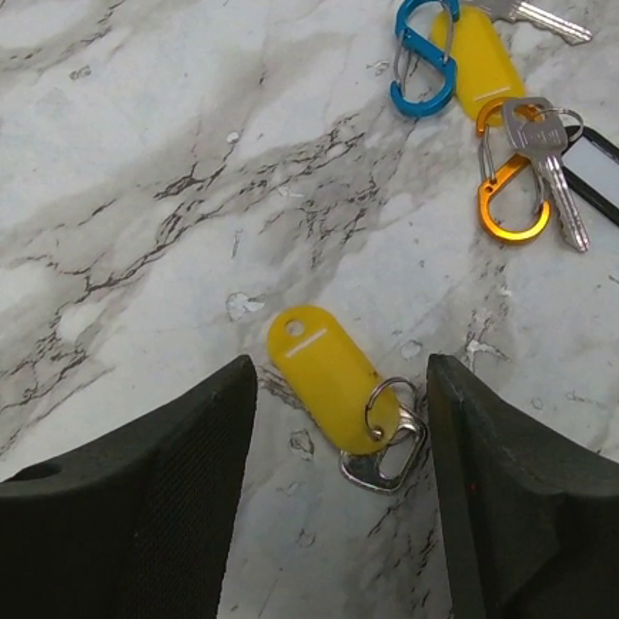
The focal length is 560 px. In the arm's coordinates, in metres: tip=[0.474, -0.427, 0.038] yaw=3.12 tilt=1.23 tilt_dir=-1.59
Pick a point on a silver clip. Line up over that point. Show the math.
Silver clip: pixel (385, 465)
Going straight down, the gripper lands at: (343, 376)
Offset right in the image ≈ 0.012 m
Offset up in the image ≈ -0.024 m
Image right, in the arm's axes = (cos(yaw), sin(yaw)) = (cos(3.12), sin(3.12)) = (-1.000, 0.022)
Image up, in the arm's axes = (-sin(yaw), cos(yaw)) = (-0.022, -1.000)
Move = offset right * image right + offset up * image up = 0.012 * (-1.000, 0.022) + (-0.024) * (-0.022, -1.000) = (-0.011, 0.024) m
New position = tip + move = (0.474, -0.427) + (-0.011, 0.024) = (0.463, -0.403) m
Length of the move = sqrt((-0.011)^2 + 0.024^2) = 0.026 m
Already lined up (within 0.02 m)? 0.026 >= 0.02, so no
